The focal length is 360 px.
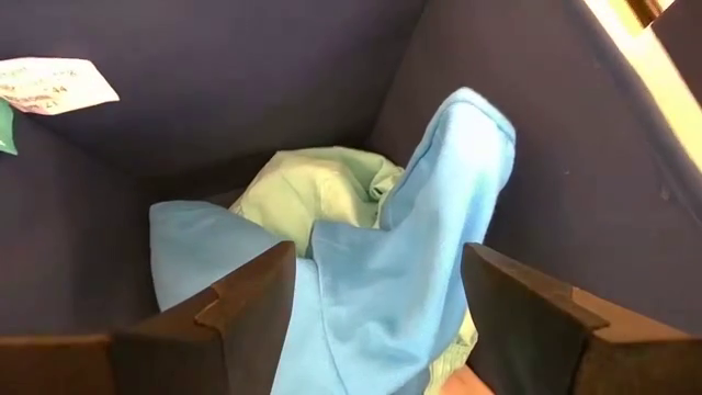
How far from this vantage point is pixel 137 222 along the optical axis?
27.3 cm

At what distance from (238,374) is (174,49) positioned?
0.582 ft

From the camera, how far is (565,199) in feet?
0.58

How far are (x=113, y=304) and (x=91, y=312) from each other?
0.061 feet

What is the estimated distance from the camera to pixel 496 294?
87 millimetres

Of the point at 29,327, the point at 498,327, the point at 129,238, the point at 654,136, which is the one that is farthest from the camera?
the point at 129,238

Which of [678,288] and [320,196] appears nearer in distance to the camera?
[678,288]

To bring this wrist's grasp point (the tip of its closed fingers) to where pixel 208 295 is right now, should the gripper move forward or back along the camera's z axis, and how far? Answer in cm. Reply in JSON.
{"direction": "back", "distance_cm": 3.9}

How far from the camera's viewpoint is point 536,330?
7.2 cm

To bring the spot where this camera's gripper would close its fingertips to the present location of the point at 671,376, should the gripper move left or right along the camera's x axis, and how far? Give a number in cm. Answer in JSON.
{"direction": "right", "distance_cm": 3.1}

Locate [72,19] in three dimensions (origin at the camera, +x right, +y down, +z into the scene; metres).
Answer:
(-0.121, -0.078, 0.154)

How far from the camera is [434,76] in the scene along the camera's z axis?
0.23m

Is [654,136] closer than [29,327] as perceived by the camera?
Yes

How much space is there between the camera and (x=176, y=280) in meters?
0.23

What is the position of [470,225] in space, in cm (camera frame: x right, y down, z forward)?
(5.5, 1.3, 16.4)

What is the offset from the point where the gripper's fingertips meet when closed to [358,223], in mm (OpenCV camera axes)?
(-5, 1, 164)

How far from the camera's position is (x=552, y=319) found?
0.220 ft

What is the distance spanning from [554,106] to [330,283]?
0.460 ft

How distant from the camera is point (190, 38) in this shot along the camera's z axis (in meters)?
0.18

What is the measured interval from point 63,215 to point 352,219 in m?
0.18

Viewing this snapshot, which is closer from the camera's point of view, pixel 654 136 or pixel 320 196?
pixel 654 136

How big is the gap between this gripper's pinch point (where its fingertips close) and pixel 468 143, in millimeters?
79

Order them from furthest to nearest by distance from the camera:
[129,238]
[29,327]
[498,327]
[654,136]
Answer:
[129,238] → [29,327] → [654,136] → [498,327]

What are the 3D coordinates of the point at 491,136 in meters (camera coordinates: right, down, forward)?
(0.064, -0.028, 0.160)

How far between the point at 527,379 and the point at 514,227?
15.6 cm

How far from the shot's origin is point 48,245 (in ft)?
0.63

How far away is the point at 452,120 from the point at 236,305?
129 mm
